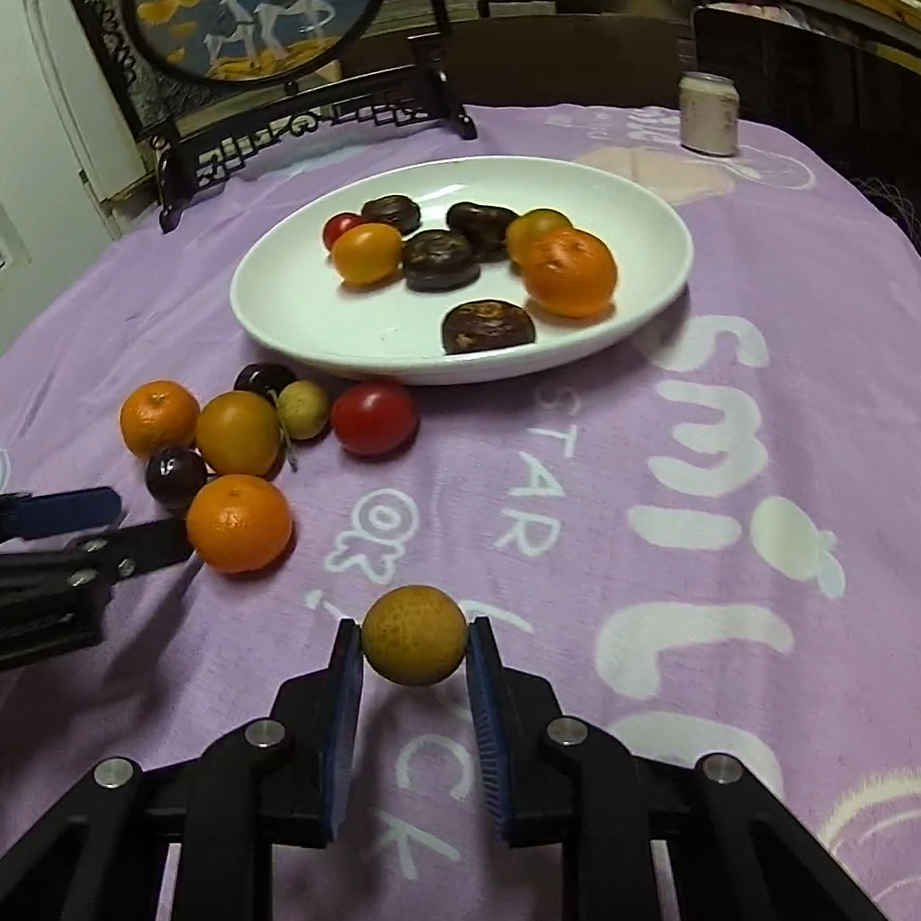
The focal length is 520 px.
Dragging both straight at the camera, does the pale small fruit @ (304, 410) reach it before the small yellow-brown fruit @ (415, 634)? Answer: no
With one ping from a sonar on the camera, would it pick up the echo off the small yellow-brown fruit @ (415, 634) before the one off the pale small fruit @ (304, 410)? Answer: yes
